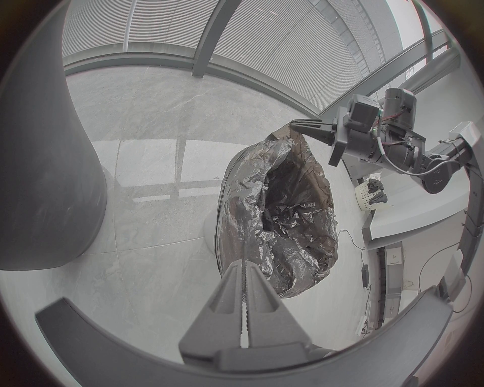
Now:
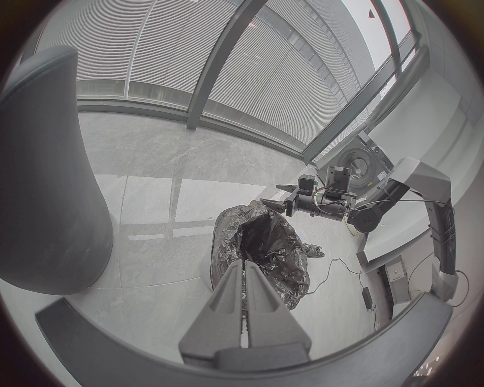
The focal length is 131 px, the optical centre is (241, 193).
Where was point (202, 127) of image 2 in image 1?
[210, 75]
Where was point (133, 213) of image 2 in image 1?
[129, 166]
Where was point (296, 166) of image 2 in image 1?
hidden
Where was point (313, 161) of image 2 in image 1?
hidden
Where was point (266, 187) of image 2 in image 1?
hidden
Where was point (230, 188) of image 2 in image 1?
[242, 139]
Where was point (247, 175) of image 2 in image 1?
[261, 129]
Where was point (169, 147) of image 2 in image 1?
[172, 93]
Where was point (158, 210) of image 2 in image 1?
[159, 161]
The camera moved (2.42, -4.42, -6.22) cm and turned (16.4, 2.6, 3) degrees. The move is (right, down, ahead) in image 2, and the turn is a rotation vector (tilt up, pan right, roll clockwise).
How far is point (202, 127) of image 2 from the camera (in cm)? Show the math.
Match in image 1: (210, 75)
Lens distortion: too large to triangulate
Depth by eye ≈ 88.1 cm
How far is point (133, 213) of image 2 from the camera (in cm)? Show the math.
Match in image 1: (129, 166)
Lens distortion: too large to triangulate
Depth by eye ≈ 35.9 cm
